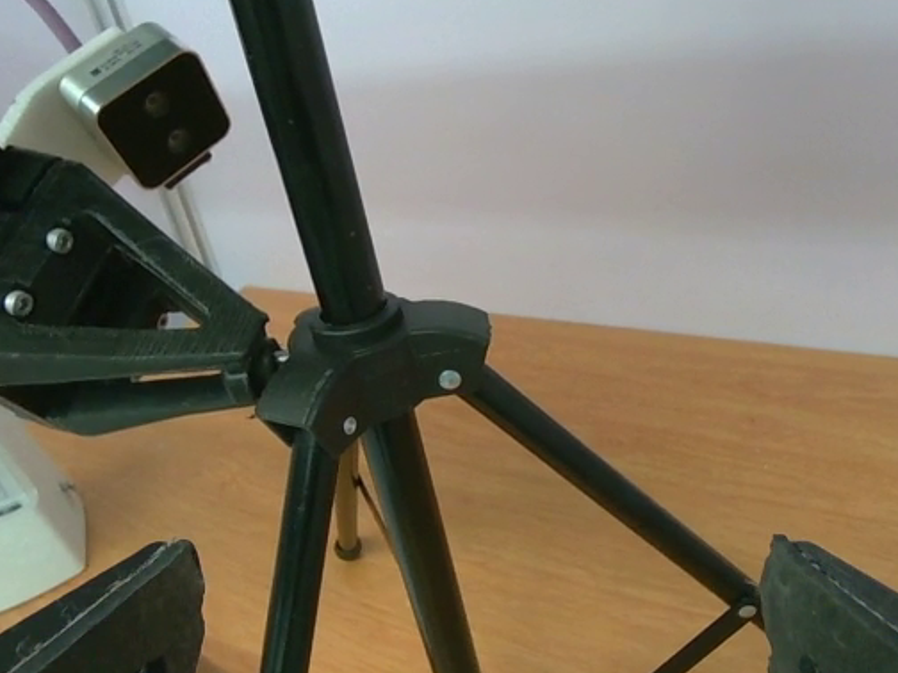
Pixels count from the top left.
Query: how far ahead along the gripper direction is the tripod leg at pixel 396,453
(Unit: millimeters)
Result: The along-axis distance from the fingertips to the tripod leg at pixel 396,453 works out to 97 mm.
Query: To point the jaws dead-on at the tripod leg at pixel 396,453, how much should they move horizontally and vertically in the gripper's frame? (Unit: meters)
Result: The in-plane displacement from the gripper axis to the tripod leg at pixel 396,453 amounts to 0.025 m to the left and 0.049 m down.
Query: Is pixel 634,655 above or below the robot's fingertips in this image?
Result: In the image, pixel 634,655 is below the robot's fingertips.
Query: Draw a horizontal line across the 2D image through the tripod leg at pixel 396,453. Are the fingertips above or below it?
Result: In the 2D image, the fingertips are below the tripod leg at pixel 396,453.
